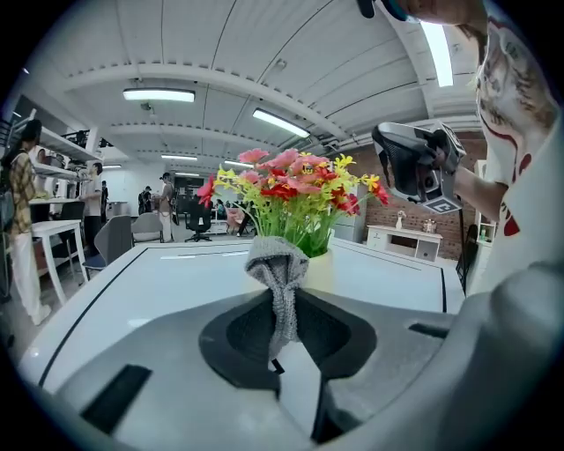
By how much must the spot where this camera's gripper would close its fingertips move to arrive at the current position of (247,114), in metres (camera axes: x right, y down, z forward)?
(-0.801, -2.467, 2.303)

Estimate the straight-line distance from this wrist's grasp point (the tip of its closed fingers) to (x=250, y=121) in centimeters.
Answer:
366.2

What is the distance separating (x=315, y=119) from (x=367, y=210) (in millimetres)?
2270

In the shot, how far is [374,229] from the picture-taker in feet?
6.959

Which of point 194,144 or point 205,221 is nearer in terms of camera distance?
point 205,221

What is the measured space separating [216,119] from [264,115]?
1.464 metres

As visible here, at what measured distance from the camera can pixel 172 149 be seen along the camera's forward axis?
12.010 ft

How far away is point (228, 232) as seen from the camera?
4.493 m

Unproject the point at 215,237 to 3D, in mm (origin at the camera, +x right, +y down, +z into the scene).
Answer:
(-1956, 389, 3609)

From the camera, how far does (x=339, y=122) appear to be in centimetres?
246.8

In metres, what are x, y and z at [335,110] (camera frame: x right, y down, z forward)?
(1.039, -2.269, 2.086)

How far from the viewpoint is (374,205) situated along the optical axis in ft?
8.434

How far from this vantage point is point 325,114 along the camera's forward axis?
227.6cm

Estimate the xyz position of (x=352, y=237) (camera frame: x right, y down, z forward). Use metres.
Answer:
(1.379, 0.266, 2.458)

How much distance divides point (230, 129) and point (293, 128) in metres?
1.816

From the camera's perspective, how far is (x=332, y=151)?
10.736 ft

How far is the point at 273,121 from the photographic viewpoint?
2.146m

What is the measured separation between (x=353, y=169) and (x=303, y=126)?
1.622 metres

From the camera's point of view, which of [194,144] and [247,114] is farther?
[194,144]

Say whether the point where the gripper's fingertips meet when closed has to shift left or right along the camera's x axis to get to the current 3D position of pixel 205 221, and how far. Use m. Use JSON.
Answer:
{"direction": "left", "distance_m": 1.735}

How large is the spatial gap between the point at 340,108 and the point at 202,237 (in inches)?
162.54

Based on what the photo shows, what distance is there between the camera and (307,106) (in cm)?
207.4

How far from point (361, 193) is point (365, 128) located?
1649 mm
